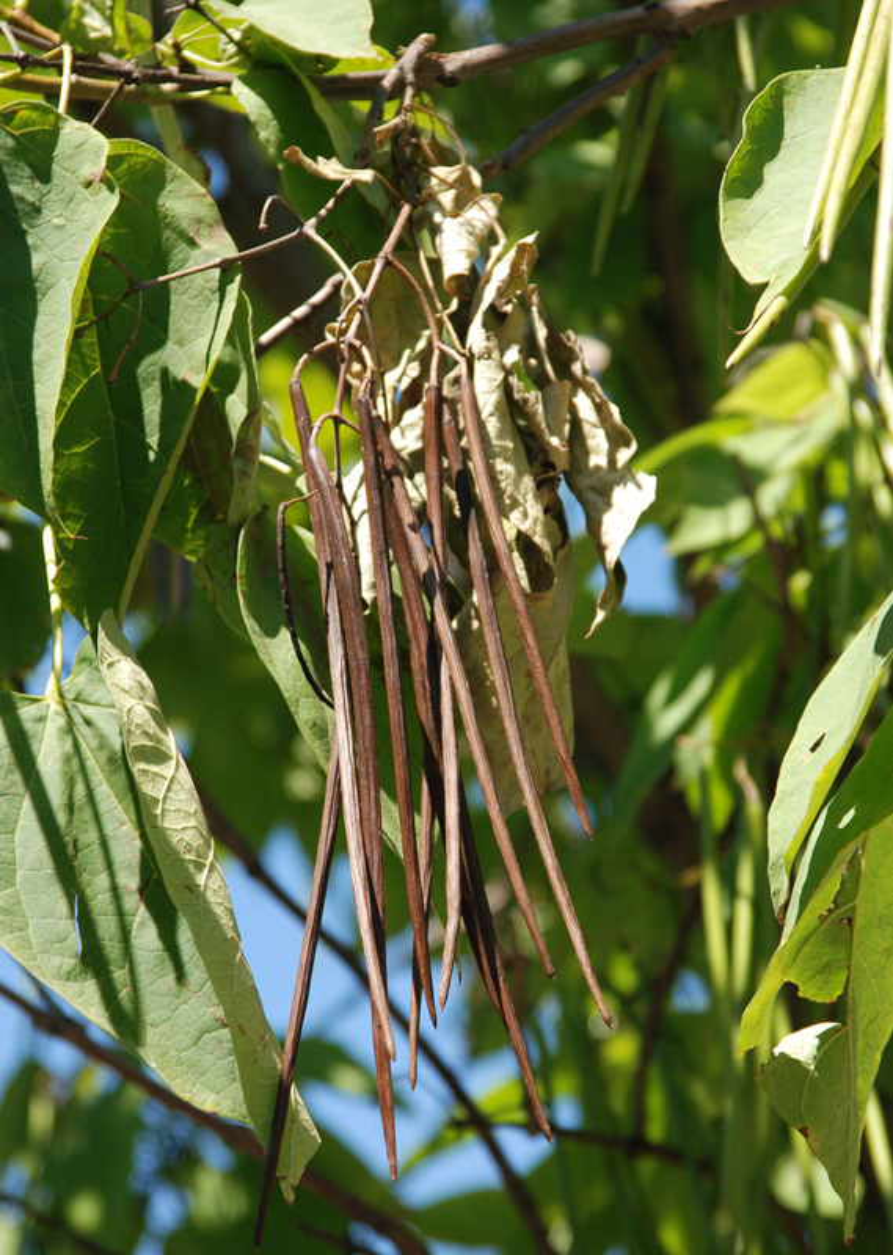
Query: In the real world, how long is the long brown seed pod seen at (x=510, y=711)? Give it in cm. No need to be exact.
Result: Best guess, 22 centimeters.
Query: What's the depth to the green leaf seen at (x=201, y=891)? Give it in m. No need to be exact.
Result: I'd estimate 0.73 meters.
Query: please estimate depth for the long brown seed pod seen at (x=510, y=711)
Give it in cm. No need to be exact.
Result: Close to 71 centimeters.
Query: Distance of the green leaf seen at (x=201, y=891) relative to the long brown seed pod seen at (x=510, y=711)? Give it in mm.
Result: Just about 132 millimeters.
